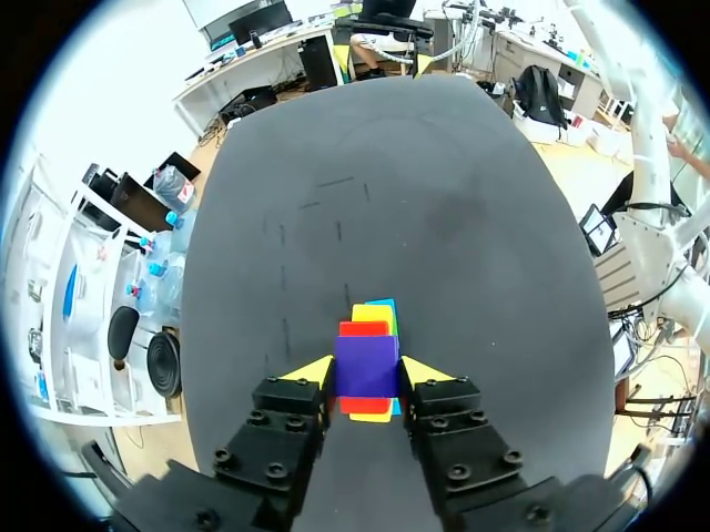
Query: I'd like to know which is nearer the camera: the red cubes @ (363, 328) or the spot at (367, 370).
Result: The spot at (367, 370)
Query: I'd like the distance from the camera to the purple cube @ (366, 367).
Result: Around 10.9 centimeters
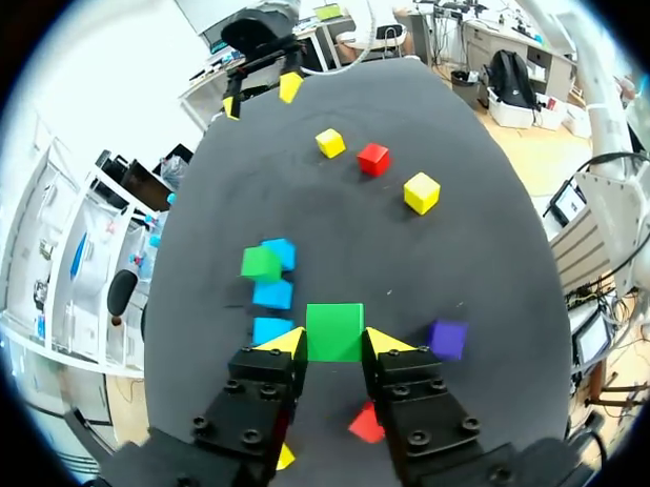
Query: I'd like to know which is nearer the camera: the green cube @ (334, 330) or the spot at (368, 69).
Result: The green cube @ (334, 330)
Query: I'd like the distance from the camera to the spot at (282, 302).
Result: Around 23.0 centimeters
